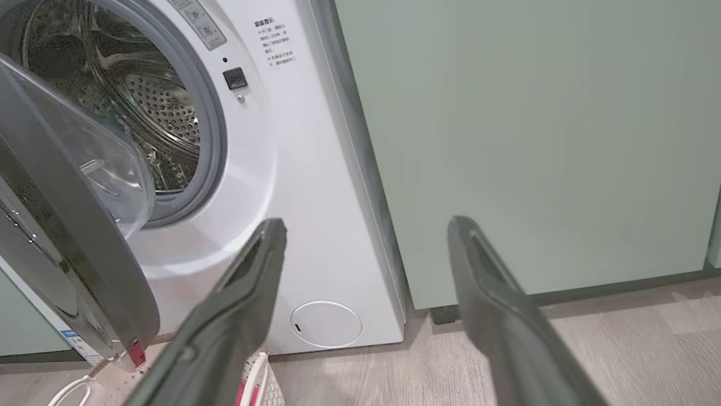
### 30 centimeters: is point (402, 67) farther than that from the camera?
Yep.

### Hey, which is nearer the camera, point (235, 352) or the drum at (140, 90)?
Point (235, 352).

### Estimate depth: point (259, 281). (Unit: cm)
8.7 centimeters.

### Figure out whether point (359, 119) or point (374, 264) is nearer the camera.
Point (359, 119).

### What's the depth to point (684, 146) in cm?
47.8 centimeters.

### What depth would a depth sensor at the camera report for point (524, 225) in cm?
55.1 centimeters.

